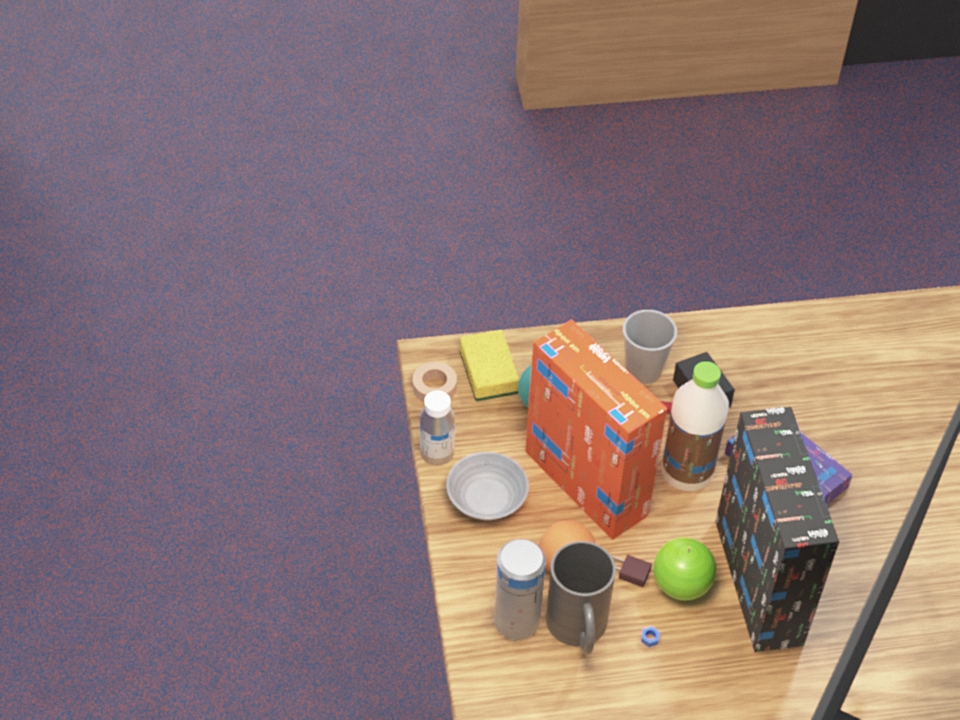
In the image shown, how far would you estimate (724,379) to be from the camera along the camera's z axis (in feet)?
6.753

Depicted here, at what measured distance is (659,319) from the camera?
2.078m

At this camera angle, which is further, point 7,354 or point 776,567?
point 7,354

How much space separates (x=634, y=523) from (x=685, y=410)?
15.9 cm

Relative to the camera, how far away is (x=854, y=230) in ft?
11.822

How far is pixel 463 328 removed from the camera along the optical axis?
11.131 feet

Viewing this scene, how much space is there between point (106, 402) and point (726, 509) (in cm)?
169.5

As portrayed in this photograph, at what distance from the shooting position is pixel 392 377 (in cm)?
330.3

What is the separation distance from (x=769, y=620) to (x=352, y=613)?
128.6cm

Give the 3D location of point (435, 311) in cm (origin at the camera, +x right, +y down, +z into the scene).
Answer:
(-9.3, -10.2, 342.1)

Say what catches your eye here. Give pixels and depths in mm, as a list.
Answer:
- nut [650,632]: 1856 mm

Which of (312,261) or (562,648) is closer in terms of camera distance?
(562,648)

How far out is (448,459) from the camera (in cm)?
200.6

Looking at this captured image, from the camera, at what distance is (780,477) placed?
5.717 feet

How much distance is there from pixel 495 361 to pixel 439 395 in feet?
0.498

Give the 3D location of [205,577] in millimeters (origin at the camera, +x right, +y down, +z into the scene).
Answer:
(-503, 399, 2988)

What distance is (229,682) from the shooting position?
285.0 cm

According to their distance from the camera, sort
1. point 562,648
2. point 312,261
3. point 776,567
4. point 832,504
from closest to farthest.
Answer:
point 776,567, point 562,648, point 832,504, point 312,261
